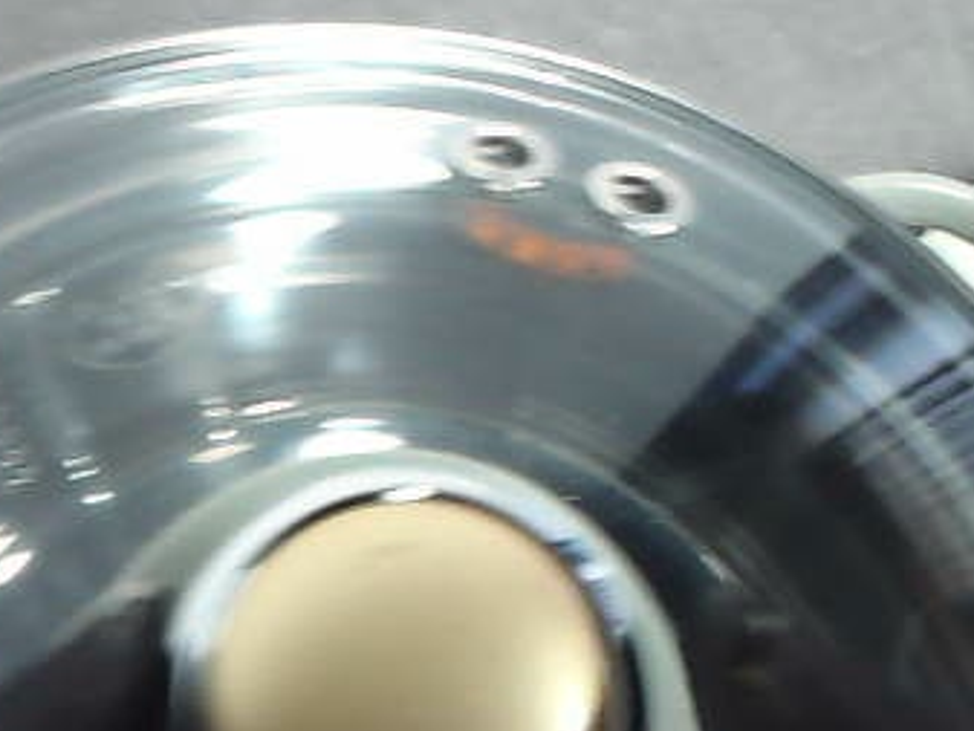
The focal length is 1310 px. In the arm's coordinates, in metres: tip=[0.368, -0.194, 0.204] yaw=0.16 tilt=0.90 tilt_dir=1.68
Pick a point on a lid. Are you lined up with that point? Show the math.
Lid: pixel (221, 247)
Spot straight below the gripper: (439, 628)
Error right in the picture ≈ -0.033 m
Error up in the picture ≈ 0.083 m
Picture right, in the arm's axes = (cos(yaw), sin(yaw)) = (cos(0.16), sin(0.16)) = (0.987, 0.159)
Picture up, in the arm's axes = (-sin(yaw), cos(yaw)) = (-0.159, 0.987)
Move = error right × picture right + error up × picture up = -0.033 × (0.987, 0.159) + 0.083 × (-0.159, 0.987) = (-0.046, 0.077) m
Goal = tip + move = (0.368, -0.194) + (-0.046, 0.077) = (0.322, -0.117) m
Distance to move = √((-0.046)² + 0.077²) = 0.090 m
Lined up (within 0.02 m)? 0.090 ≥ 0.02, so no
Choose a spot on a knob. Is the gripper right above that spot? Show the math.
Knob: pixel (406, 712)
Spot straight below the gripper: (439, 628)
Error right in the picture ≈ -0.004 m
Error up in the picture ≈ -0.010 m
Picture right, in the arm's axes = (cos(yaw), sin(yaw)) = (cos(0.16), sin(0.16)) = (0.987, 0.159)
Picture up, in the arm's axes = (-sin(yaw), cos(yaw)) = (-0.159, 0.987)
Move = error right × picture right + error up × picture up = -0.004 × (0.987, 0.159) + (-0.010) × (-0.159, 0.987) = (-0.002, -0.011) m
Goal = tip + move = (0.368, -0.194) + (-0.002, -0.011) = (0.366, -0.205) m
Distance to move = √((-0.002)² + (-0.011)²) = 0.011 m
Lined up (within 0.02 m)? 0.011 < 0.02, so yes
